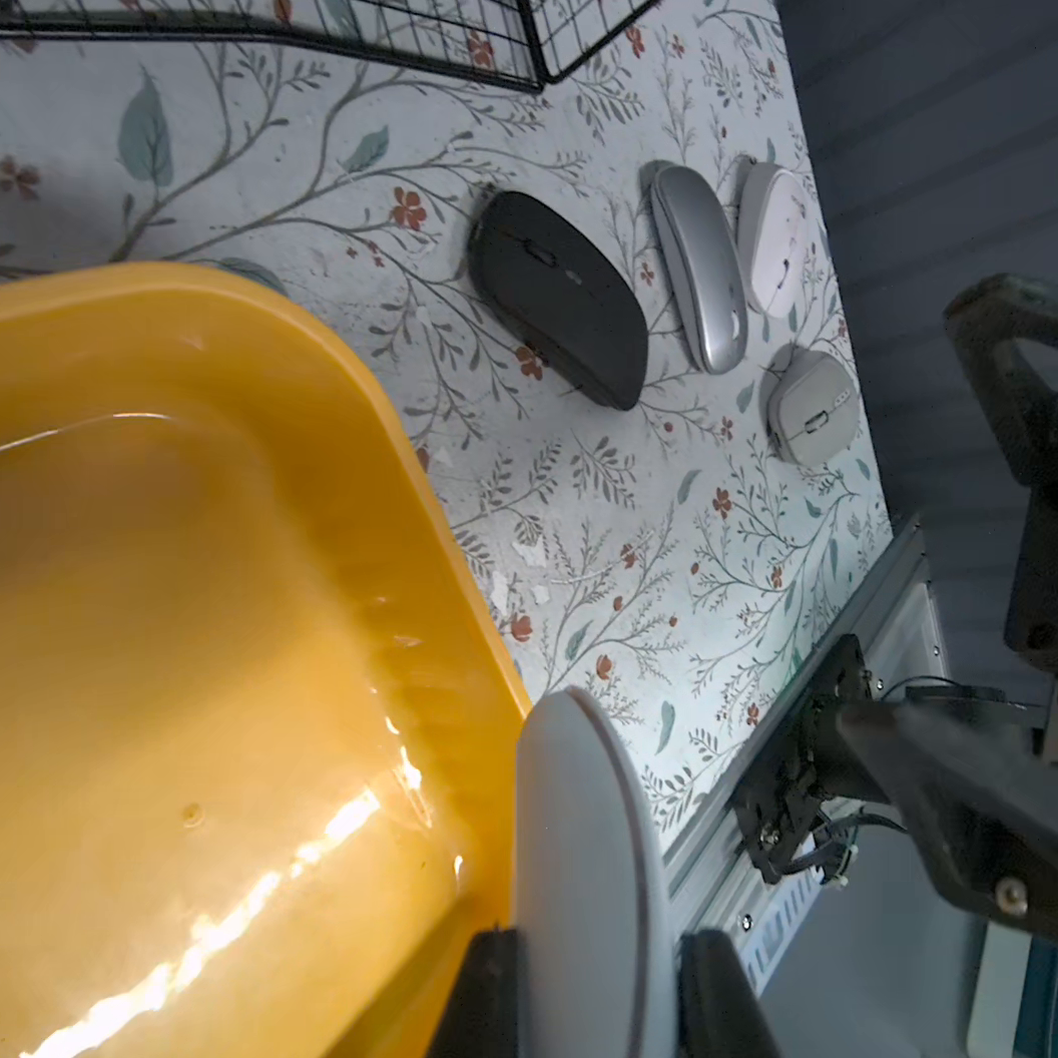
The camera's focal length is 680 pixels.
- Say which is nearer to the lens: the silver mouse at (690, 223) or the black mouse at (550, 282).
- The black mouse
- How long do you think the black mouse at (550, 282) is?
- 105 mm
